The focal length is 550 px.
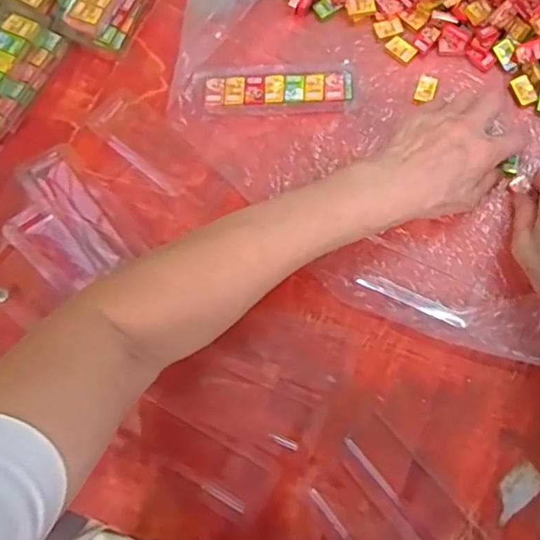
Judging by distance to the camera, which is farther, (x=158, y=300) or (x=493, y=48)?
(x=493, y=48)

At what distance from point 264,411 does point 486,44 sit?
355mm

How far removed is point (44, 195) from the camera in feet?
1.656

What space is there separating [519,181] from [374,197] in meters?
0.145

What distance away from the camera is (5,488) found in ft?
0.922

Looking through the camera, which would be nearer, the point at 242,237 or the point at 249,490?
the point at 242,237

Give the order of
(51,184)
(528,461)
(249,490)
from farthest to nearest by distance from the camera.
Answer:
(51,184) → (249,490) → (528,461)

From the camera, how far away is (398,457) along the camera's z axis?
16.65 inches

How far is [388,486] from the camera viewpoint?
0.421 meters

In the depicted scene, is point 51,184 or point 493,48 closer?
point 493,48

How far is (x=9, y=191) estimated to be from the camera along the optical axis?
0.519 meters

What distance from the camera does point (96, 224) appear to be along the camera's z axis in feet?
1.604

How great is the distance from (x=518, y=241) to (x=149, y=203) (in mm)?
302

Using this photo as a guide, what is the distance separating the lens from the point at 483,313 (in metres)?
0.411

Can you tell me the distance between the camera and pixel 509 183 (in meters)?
0.426

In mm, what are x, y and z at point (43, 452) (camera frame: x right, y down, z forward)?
(-94, 76, 292)

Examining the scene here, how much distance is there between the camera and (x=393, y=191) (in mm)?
374

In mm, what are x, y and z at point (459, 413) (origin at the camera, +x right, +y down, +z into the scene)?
(144, 104, 414)

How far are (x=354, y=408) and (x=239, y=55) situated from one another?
1.055 ft

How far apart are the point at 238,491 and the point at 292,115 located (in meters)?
0.294

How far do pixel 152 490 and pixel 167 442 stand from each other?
1.25 inches

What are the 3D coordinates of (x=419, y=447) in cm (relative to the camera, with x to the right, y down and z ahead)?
(11.4, 12.7, 42.0)

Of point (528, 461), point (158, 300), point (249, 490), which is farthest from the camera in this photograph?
point (249, 490)
